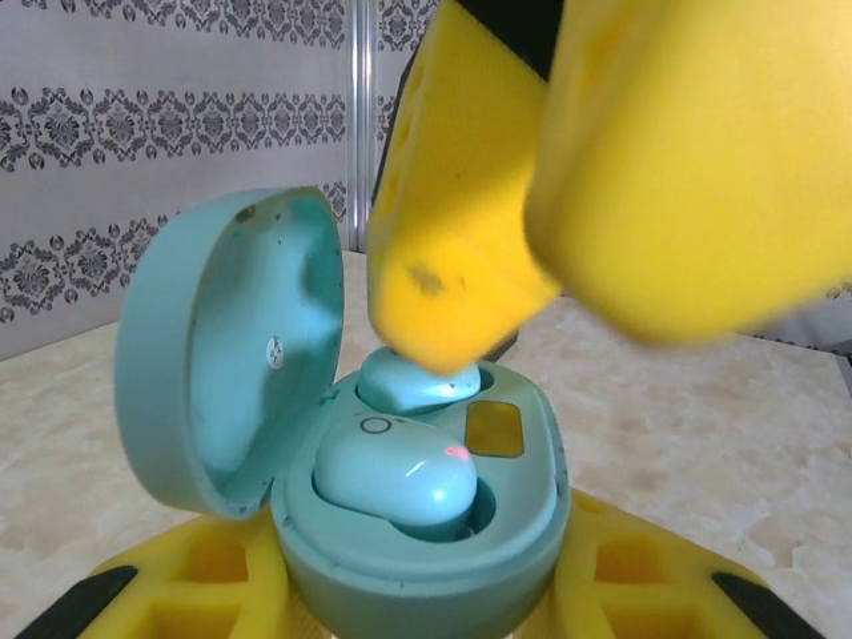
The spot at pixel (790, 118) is 24 centimeters above the tabletop.
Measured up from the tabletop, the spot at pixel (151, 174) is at 15 centimeters.
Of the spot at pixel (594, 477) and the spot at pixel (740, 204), the spot at pixel (740, 204) is higher.
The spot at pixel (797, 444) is 0 centimeters above the tabletop.
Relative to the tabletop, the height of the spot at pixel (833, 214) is 24 centimeters.
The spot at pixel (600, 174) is 24 centimeters above the tabletop.
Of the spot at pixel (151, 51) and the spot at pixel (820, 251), the spot at pixel (820, 251) is lower.
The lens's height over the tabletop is 24 centimeters.
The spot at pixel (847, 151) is 24 centimeters above the tabletop.
